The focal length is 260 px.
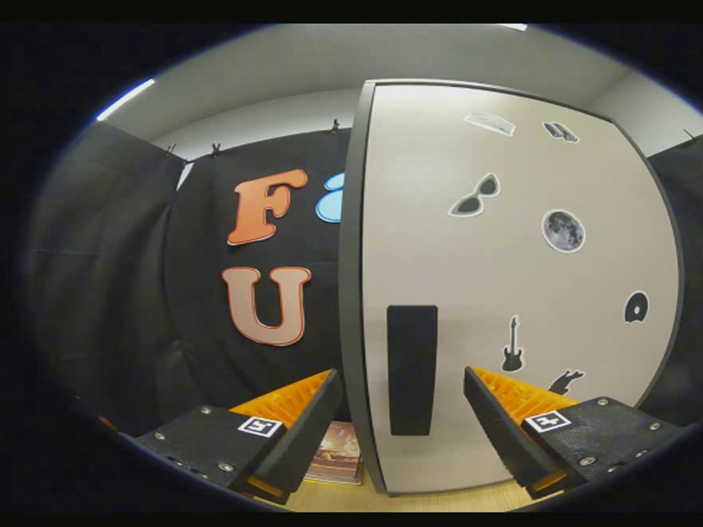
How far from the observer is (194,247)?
2.492ft

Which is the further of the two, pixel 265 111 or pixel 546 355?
pixel 265 111

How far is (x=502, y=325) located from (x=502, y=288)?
0.034 meters

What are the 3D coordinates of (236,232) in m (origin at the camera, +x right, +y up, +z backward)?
(-0.395, 0.119, -0.796)

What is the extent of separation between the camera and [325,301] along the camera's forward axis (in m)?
0.751

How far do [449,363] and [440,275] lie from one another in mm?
80

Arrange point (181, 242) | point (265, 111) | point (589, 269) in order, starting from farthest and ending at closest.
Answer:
point (265, 111), point (181, 242), point (589, 269)

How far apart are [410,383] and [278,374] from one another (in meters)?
0.719

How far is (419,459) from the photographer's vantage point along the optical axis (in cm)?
17.8

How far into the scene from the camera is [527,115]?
0.617 ft

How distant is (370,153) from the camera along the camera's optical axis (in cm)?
20.5

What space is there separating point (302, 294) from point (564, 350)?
2.263 feet

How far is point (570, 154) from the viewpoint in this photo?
0.170 meters

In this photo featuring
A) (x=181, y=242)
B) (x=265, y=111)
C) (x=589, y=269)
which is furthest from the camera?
(x=265, y=111)

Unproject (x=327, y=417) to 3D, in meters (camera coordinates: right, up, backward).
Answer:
(-0.016, -0.088, -0.108)

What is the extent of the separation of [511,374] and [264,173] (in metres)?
0.931

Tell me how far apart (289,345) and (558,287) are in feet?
2.474

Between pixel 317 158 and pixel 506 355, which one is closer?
pixel 506 355

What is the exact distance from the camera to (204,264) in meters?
0.768

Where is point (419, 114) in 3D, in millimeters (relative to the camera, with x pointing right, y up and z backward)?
(59, 170, -206)

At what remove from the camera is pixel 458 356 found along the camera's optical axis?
0.172 meters

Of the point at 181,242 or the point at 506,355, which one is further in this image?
the point at 181,242

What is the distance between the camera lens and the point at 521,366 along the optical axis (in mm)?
160
